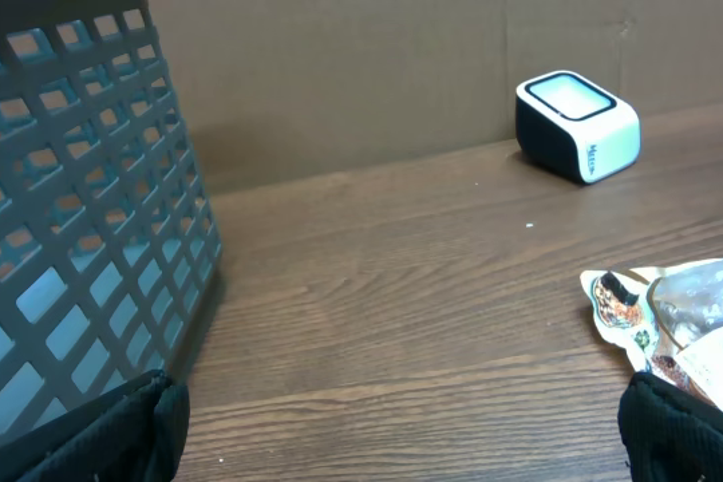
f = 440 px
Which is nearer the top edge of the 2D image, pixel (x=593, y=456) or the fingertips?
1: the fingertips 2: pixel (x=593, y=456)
1
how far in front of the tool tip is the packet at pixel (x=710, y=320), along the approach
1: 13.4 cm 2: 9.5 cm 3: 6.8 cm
1
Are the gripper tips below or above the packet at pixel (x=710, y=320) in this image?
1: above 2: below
2
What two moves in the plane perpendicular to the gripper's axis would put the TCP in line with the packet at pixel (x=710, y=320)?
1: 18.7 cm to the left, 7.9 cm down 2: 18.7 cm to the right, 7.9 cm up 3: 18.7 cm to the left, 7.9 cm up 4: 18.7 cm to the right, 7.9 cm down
4
